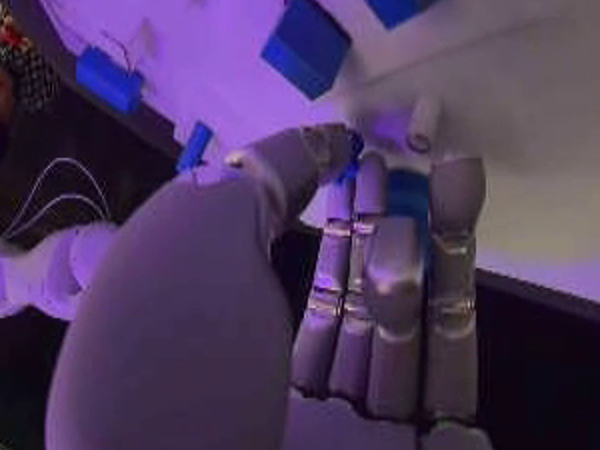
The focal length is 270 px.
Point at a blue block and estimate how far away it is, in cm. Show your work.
Position in the image: (307, 47)
Edge pixels: (280, 21), (337, 72)
Size in the image = √((337 - 280)² + (72 - 21)²) = 76 px
True size ≈ 2.1 cm
Distance = focal length × true size / size in the image = 270 × 2.1 / 76 = 7.5 cm
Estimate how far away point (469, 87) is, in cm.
6.6
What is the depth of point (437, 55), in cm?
6.5
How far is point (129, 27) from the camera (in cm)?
12.5
